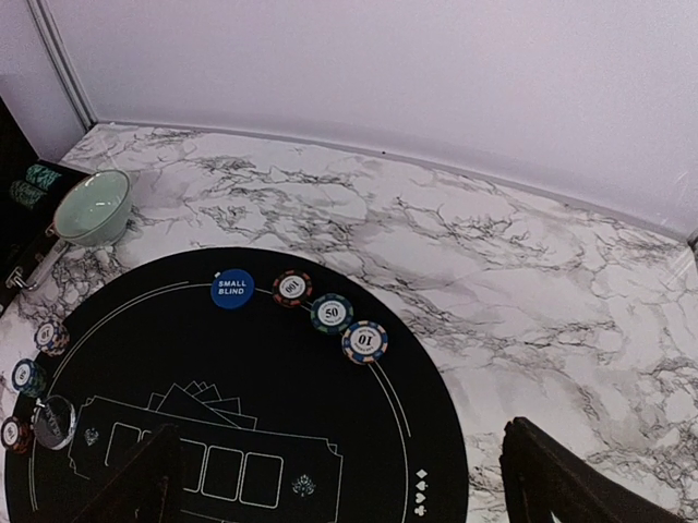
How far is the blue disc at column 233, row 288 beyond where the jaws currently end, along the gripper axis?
276 millimeters
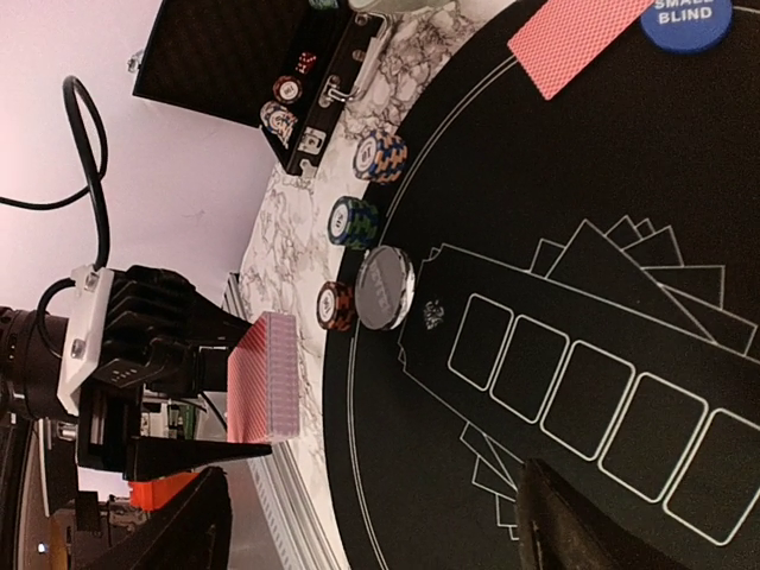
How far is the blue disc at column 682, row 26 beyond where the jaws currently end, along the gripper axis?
97 millimeters
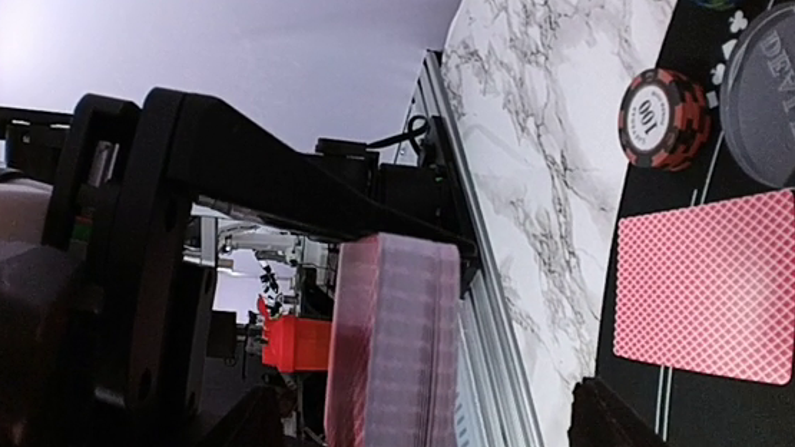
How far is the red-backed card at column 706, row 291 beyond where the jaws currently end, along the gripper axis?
58 millimeters
